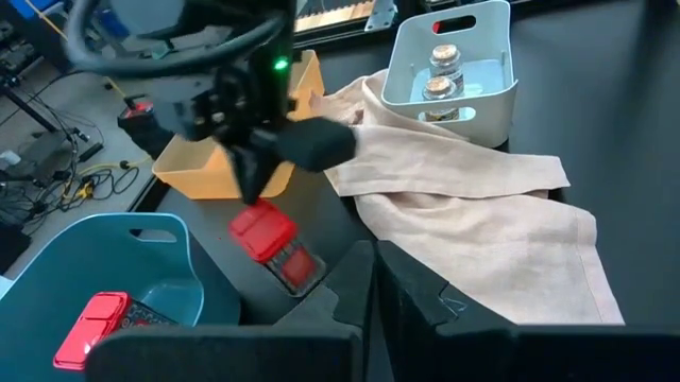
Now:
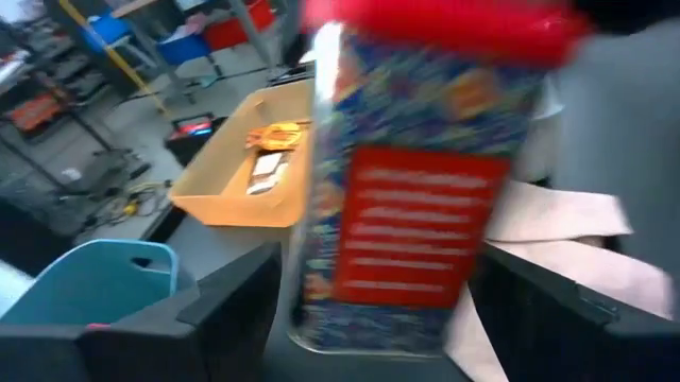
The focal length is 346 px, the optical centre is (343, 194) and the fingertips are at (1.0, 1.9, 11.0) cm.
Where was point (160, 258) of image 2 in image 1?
[166, 228]
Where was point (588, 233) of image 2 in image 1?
[536, 188]
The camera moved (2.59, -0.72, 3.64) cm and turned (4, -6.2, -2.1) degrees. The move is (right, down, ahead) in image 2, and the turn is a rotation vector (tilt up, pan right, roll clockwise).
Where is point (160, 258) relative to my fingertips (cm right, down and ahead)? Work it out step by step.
In image 1: (166, 228)
Lens distortion: small
Corrected for the turn = (166, 228) rotated by (-4, 6.2, 2.1) degrees = (208, 245)
Parallax in x = 208 - 160 = 48 px
Pixels from centre = 208 - 343 = -135 px
Depth = (focal length · move right - pixels from centre · move ahead) / parallax = (346 · 2.59 - (-135) · 3.64) / 48 = (896.14 - (-491.4)) / 48 = 1387.54 / 48 = 28.9 cm
Right of the camera = (x - centre x) · depth / focal length = (160 - 343) · 28.9 / 346 = -15.3 cm
Down from the camera = (y - centre y) · depth / focal length = (258 - 194) · 28.9 / 346 = 5.3 cm
Offset = (right, down, depth) - fingertips = (-15.3, 5.3, 28.9) - (1.0, 1.9, 11.0) = (-16.3, 3.4, 17.9) cm
Would closing now pinch that exact spot? no
